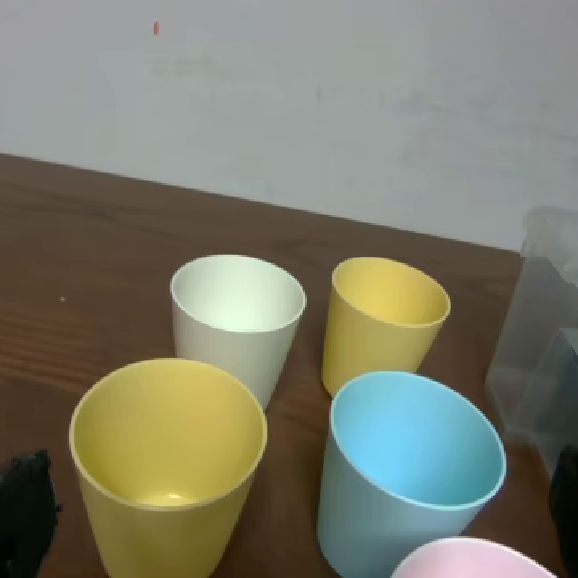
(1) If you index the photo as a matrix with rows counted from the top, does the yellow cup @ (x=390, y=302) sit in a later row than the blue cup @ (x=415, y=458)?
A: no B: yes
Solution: A: no
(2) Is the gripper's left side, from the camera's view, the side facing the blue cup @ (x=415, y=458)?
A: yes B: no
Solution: B: no
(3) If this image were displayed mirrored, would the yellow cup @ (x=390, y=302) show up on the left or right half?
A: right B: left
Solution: B: left
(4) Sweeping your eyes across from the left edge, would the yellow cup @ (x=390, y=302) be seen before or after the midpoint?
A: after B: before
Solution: A: after
